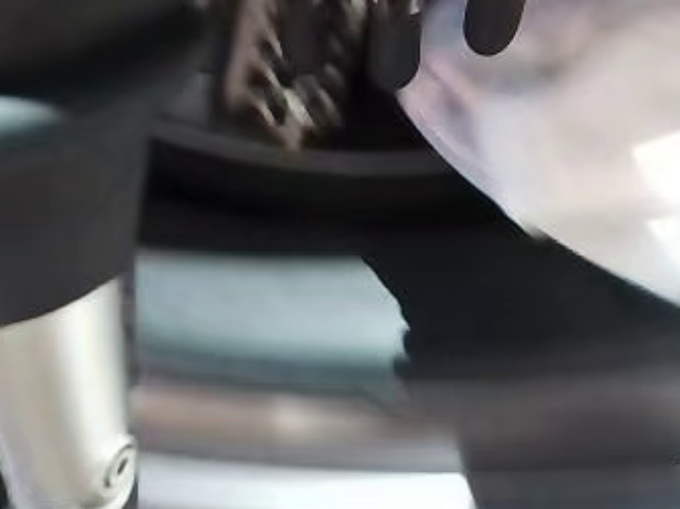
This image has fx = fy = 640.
Input: What depth would a depth sensor at the camera report for pixel (112, 108) in cm?
Output: 5.4 cm
Input: Checking: how far is pixel (636, 430) from my camera right now in cm?
Output: 18.2 cm
Input: What's the camera's distance to pixel (506, 19) in cm?
Output: 14.6 cm
Input: Distance of pixel (139, 47) from camera < 3.1 cm?
Output: No
Input: How far is pixel (53, 236) from me, looking through this camera in cm?
Output: 6.1 cm
Input: Checking: how far is pixel (65, 416) from my camera right now in cm?
Output: 7.8 cm
Input: From this vantage point, how far off is pixel (102, 272) in cm?
Output: 7.0 cm
